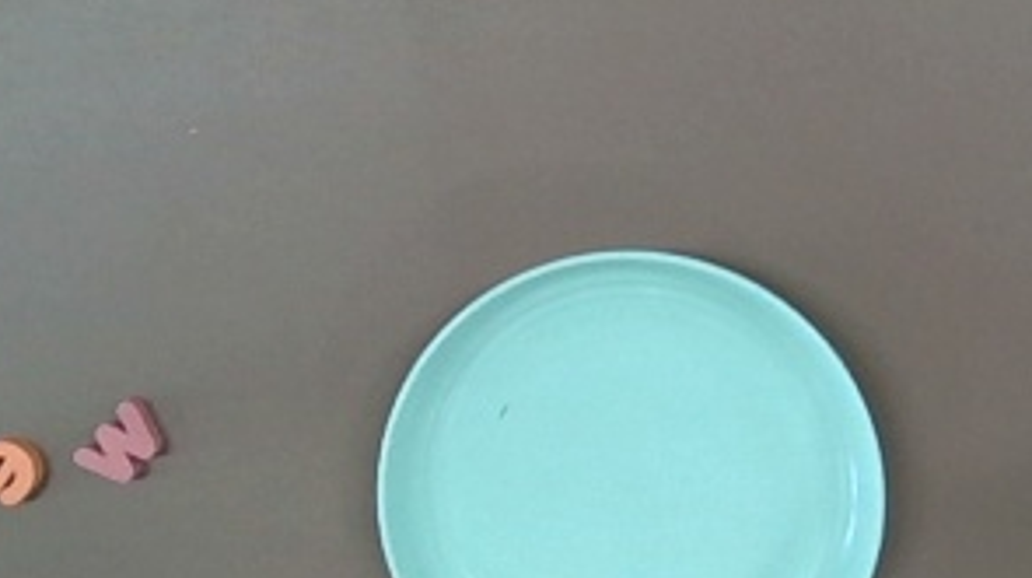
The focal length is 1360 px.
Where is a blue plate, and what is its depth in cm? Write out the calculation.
Location: (631, 467)
Endpoints: (379, 497), (883, 497)
Size in the image = 883 - 379 = 504 px
True size ≈ 19.8 cm
Distance = focal length · true size / size in the image = 1360 · 19.8 / 504 = 53.4 cm
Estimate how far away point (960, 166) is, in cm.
53.2
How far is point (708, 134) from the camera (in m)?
0.53
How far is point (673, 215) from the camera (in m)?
0.54
